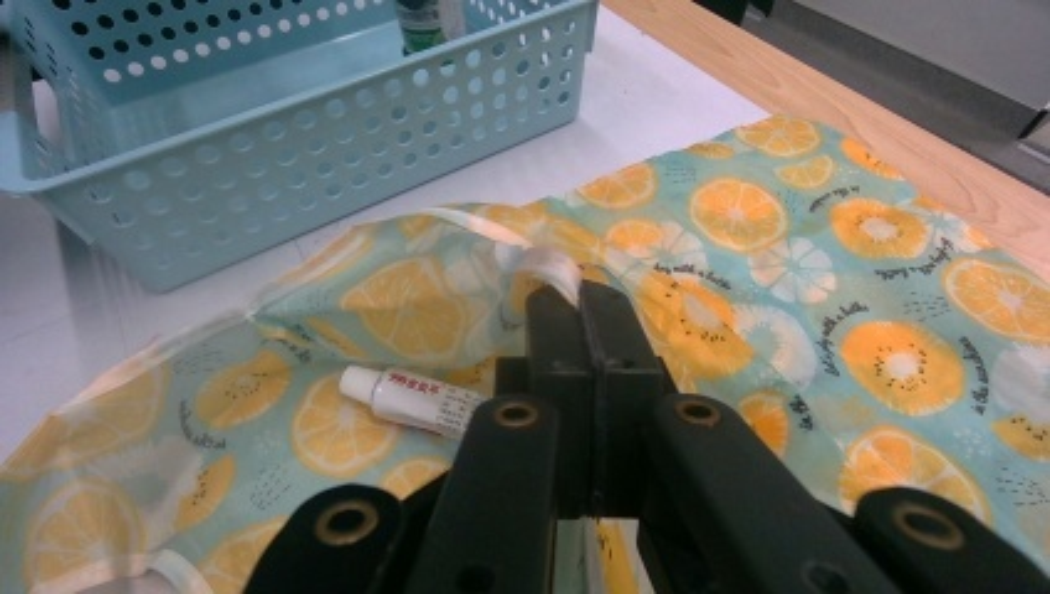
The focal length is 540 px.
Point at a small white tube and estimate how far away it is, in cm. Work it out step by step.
Position in the image: (409, 399)
Opposite edges: (402, 421), (417, 374)
Size in pixels = sqrt((417 - 402)^2 + (421 - 374)^2) = 49 px
True size ≈ 2.0 cm
Distance from the camera = focal length * true size / size in pixels = 540 * 2.0 / 49 = 22.0 cm
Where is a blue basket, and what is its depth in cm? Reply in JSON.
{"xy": [253, 117], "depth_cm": 22.9}
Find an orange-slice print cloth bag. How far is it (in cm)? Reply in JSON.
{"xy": [840, 313], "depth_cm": 25.4}
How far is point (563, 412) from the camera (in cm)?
8.1
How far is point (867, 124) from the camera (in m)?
0.375
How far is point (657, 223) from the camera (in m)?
0.288
